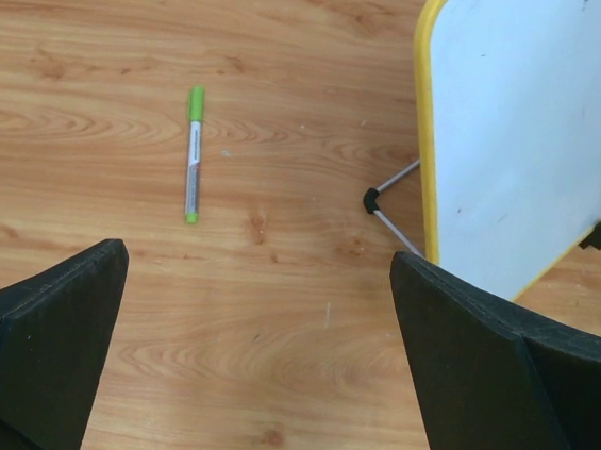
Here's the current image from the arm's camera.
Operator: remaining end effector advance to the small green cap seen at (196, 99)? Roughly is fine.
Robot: about 28 cm
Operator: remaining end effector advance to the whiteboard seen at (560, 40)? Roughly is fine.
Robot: about 16 cm
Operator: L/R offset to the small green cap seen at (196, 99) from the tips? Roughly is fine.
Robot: left 7 cm
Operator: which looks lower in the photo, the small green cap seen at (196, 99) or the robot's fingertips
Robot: the robot's fingertips
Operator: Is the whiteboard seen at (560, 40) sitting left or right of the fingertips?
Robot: right
